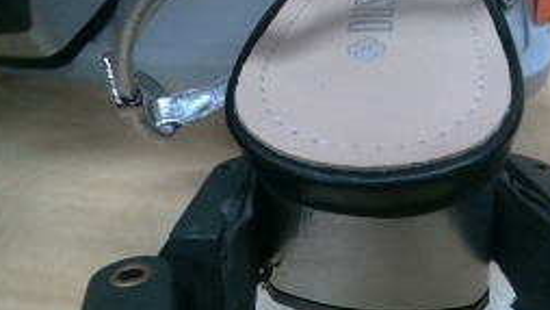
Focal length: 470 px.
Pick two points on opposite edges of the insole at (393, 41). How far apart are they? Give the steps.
Real size ≈ 4.3 cm
Opposite edges: (256, 45), (499, 38)
Size in pixels = √((499 - 256)² + (45 - 38)²) = 243 px
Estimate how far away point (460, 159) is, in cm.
6.4
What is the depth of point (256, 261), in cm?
8.3
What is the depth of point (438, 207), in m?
0.067
